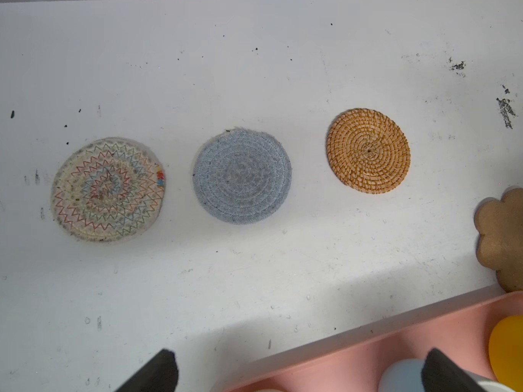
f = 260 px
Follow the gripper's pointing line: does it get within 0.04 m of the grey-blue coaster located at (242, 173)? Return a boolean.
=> false
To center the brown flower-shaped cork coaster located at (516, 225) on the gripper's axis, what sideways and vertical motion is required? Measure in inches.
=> 11 in right and 3 in down
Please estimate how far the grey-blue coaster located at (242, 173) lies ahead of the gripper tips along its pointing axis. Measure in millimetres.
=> 212 mm
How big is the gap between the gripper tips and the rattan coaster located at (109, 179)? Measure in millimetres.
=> 268 mm
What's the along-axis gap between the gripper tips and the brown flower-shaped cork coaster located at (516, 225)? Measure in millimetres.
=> 218 mm
